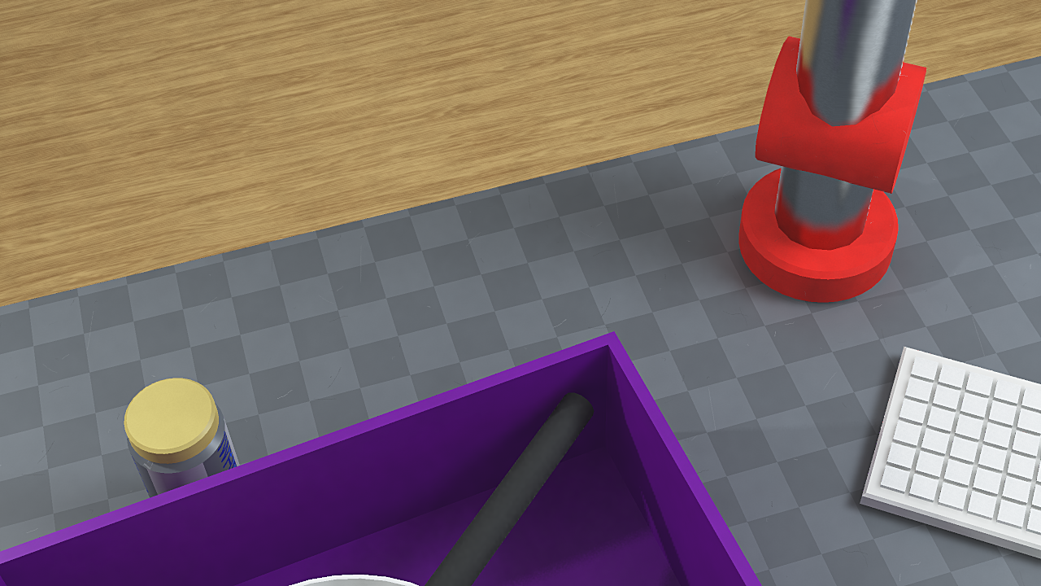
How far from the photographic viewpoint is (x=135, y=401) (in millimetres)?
911

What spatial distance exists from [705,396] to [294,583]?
1.022ft

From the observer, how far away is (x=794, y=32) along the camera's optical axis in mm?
2344

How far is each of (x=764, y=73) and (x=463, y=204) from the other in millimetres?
1227

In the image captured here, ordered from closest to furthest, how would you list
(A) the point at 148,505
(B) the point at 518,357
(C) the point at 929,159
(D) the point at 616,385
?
(A) the point at 148,505 < (D) the point at 616,385 < (B) the point at 518,357 < (C) the point at 929,159

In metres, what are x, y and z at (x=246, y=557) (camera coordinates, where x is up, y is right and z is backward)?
(-0.168, -0.174, -0.945)

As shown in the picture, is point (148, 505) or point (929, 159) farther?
point (929, 159)

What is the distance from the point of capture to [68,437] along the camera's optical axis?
1.042 m

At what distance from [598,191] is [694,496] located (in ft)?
1.215

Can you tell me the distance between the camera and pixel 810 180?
40.72 inches

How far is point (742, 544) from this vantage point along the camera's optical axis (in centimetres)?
97.6

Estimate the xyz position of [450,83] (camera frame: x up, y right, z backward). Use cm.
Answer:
(32.3, -10.8, -229.5)

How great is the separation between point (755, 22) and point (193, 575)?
1655mm

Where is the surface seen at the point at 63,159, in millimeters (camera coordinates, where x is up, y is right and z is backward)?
(198, -680, -2216)

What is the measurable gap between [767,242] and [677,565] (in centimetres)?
26.7

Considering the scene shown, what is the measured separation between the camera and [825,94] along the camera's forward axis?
96.3 cm

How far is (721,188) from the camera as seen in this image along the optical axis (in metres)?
1.171

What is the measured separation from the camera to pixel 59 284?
2067 mm

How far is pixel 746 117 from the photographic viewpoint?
2.231 meters

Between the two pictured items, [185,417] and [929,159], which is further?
[929,159]

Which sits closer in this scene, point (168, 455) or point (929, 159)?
point (168, 455)

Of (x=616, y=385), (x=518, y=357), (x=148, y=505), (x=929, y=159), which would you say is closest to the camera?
(x=148, y=505)

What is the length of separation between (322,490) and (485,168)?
4.253 ft
